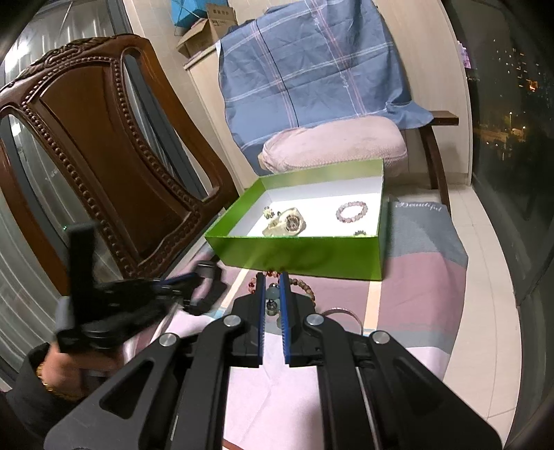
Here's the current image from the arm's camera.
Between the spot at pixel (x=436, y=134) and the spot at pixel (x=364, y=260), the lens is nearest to the spot at pixel (x=364, y=260).
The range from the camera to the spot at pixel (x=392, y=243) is 26.3 centimeters.
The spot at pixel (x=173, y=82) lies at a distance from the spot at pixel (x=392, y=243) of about 145.2 centimeters.
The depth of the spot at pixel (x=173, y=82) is 102.4 centimeters.
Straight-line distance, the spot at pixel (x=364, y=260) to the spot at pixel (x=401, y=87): 92.6 centimeters.
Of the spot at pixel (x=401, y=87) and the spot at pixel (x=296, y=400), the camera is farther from the spot at pixel (x=401, y=87).
